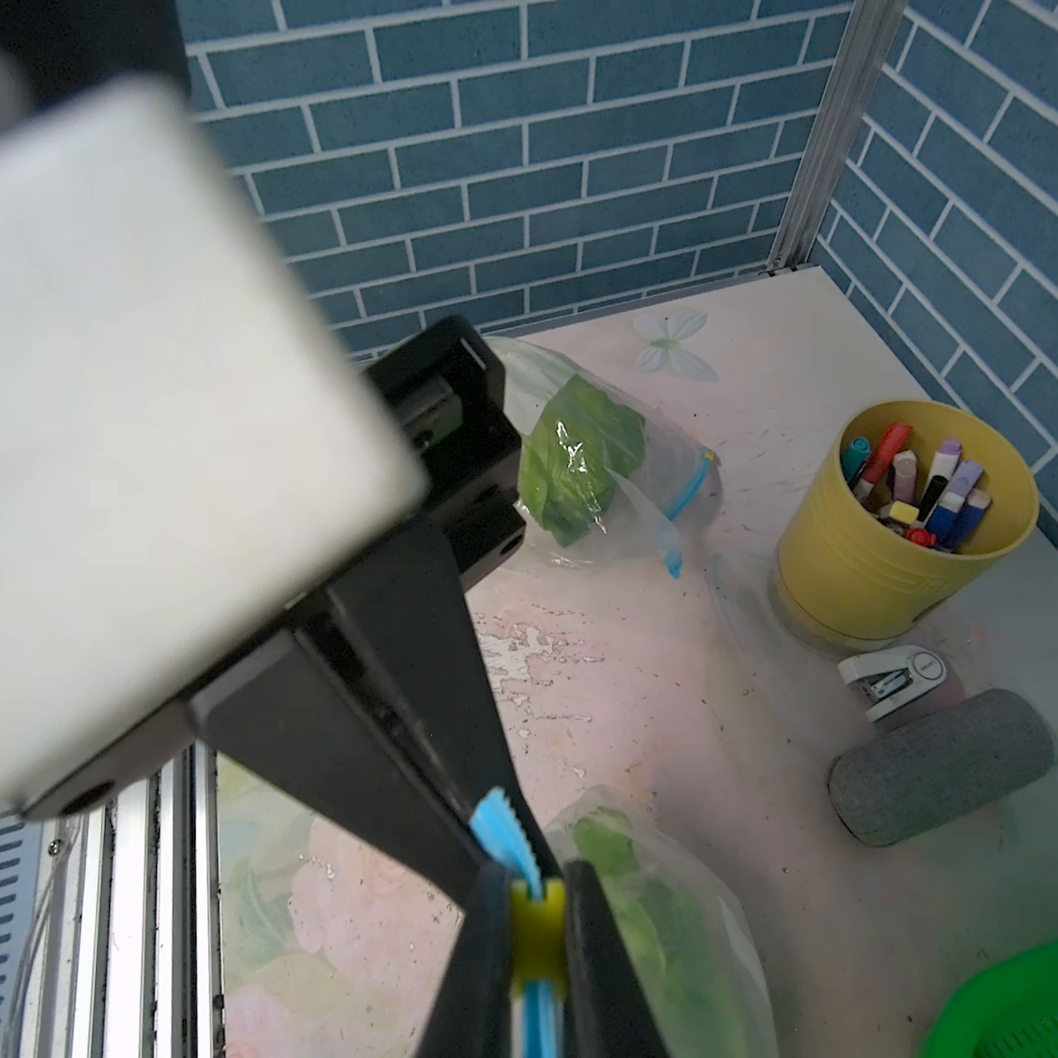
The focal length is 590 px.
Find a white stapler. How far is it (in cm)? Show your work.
Position in the image: (897, 674)
Edges: (862, 689), (930, 651)
Span in pixels = sqrt((930 - 862)**2 + (689 - 651)**2) = 78 px
Physical span ~ 5.6 cm
Distance = focal length * physical span / span in pixels = 590 * 5.6 / 78 = 42.4 cm
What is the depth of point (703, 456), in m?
0.542
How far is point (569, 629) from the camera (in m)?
0.485
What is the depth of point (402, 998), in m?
0.369
